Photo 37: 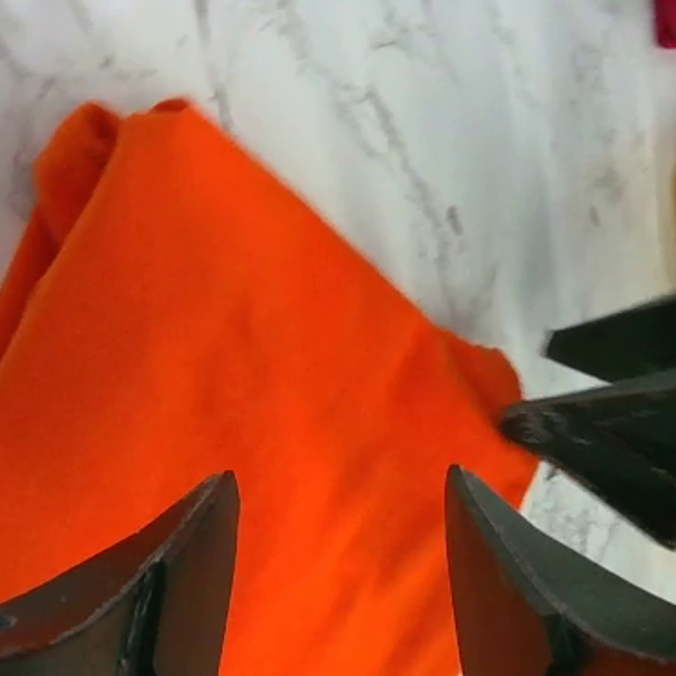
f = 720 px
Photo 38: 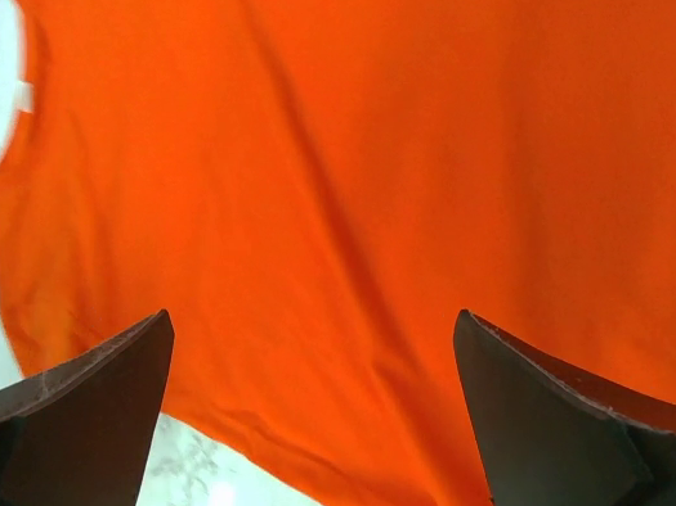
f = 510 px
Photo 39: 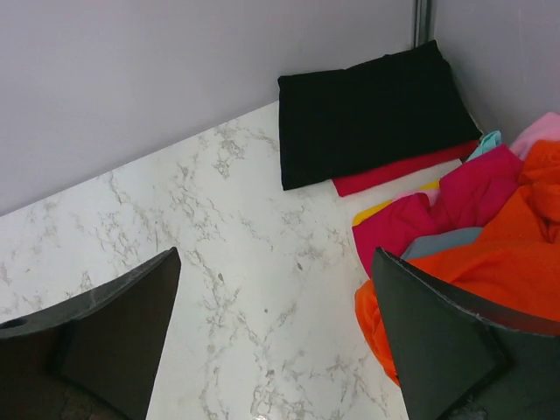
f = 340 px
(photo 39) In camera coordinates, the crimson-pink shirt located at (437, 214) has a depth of 400 millimeters.
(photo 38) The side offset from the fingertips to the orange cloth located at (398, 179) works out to 47 millimeters right.
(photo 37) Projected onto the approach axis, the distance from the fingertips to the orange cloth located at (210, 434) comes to 45 millimeters.
